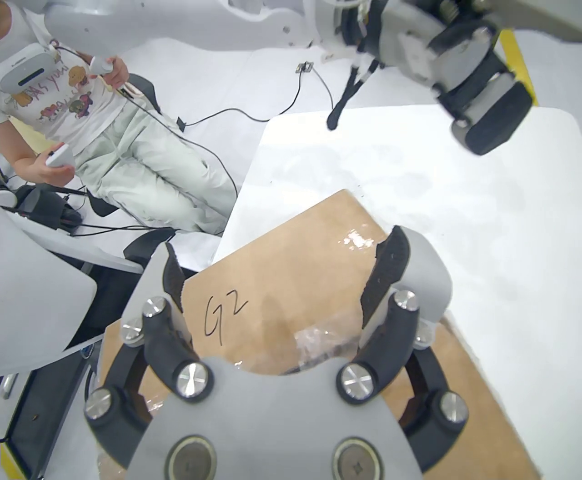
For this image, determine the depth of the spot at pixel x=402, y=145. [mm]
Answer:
~375 mm
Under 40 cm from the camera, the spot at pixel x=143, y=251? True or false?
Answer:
False
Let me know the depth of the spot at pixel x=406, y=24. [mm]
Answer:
~131 mm
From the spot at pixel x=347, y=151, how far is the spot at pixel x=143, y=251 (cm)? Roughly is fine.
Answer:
~79 cm
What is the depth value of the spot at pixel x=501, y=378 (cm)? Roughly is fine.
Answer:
~22 cm
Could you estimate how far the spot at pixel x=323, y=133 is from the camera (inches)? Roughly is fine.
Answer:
~18 in
